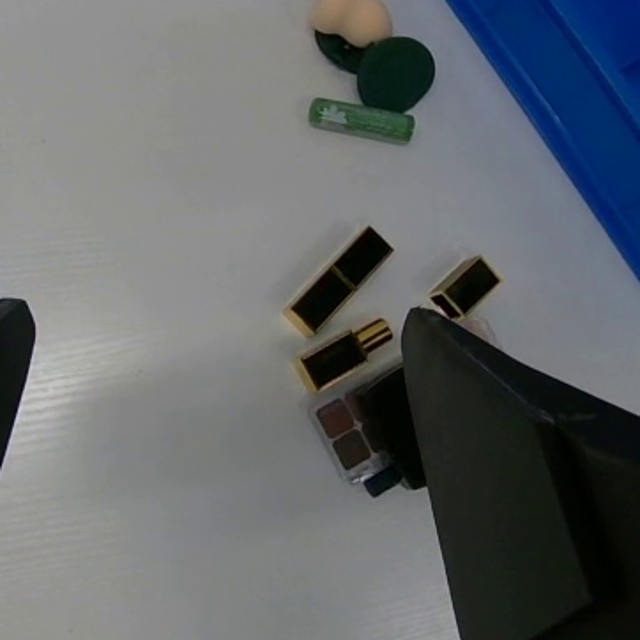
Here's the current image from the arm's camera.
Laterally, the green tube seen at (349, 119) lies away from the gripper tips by 7.4 cm to the right.
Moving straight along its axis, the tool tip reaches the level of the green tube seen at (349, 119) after 26.6 cm.
